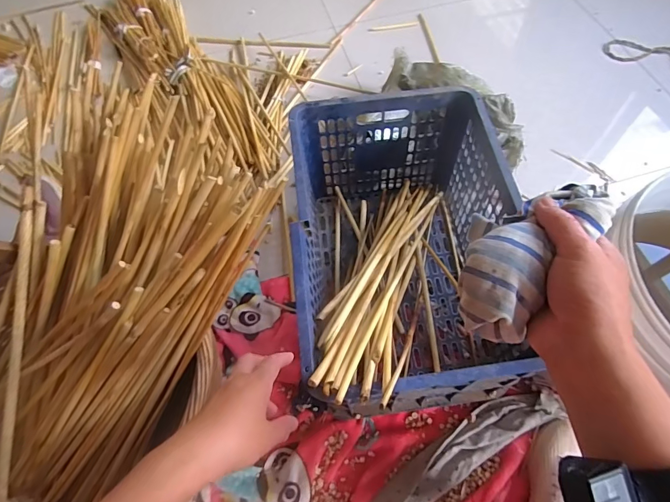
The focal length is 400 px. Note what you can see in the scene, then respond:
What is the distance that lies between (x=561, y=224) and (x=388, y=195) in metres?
0.64

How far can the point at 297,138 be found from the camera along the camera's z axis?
64.2 cm

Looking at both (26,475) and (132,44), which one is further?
(132,44)

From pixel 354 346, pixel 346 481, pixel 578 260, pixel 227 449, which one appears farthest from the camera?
pixel 346 481

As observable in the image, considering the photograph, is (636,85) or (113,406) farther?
(636,85)

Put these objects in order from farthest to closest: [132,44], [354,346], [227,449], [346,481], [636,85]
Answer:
[132,44] > [636,85] > [346,481] > [354,346] > [227,449]

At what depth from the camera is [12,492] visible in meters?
0.62

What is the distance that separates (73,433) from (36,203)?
0.33 m

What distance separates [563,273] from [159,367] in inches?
20.05

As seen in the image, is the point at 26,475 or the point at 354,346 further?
the point at 26,475

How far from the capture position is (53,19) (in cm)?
137.7

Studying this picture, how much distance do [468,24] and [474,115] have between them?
0.77 meters

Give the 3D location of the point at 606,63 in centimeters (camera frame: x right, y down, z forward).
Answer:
(80.0, -55.3, 110.4)

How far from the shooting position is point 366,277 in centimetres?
62.5

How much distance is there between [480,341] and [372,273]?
10.50 inches

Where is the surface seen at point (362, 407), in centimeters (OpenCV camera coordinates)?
(5.0, 27.5, 70.8)

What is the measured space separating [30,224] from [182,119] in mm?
588

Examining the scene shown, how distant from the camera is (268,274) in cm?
89.0

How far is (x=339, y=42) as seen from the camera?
3.946 ft

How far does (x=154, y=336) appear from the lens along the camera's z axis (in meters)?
0.53

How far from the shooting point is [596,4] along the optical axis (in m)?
1.21

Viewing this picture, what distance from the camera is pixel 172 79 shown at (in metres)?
1.13

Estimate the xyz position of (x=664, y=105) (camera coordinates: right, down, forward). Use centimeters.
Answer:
(89.1, -39.4, 101.1)
